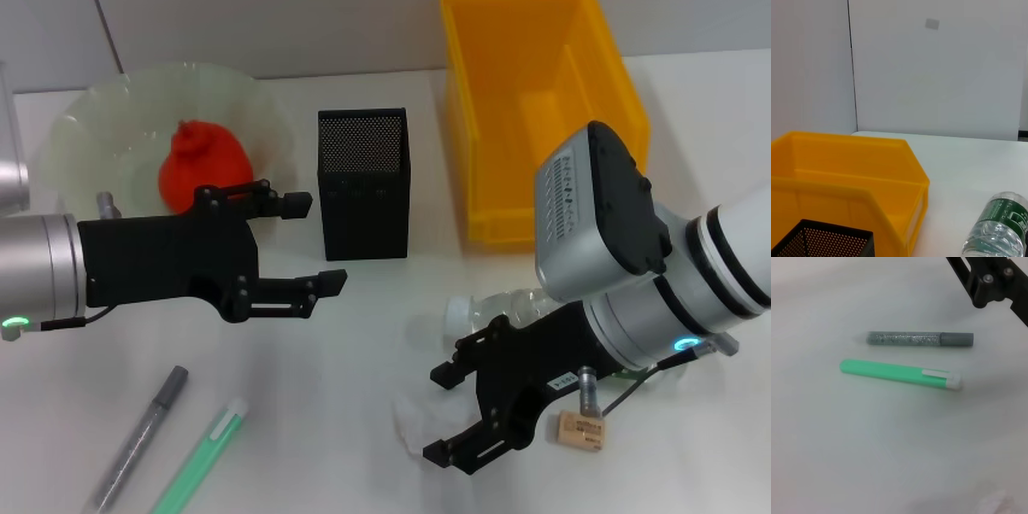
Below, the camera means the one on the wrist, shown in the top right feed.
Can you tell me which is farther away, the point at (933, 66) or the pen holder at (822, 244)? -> The point at (933, 66).
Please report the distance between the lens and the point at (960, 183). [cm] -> Around 57.5 cm.
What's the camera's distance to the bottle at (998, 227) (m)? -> Around 0.366 m.
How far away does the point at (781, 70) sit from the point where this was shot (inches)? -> Around 21.1 in.
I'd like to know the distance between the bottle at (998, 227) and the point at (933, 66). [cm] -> Around 47.4 cm.
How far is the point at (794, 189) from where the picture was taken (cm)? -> Around 35.4 cm.
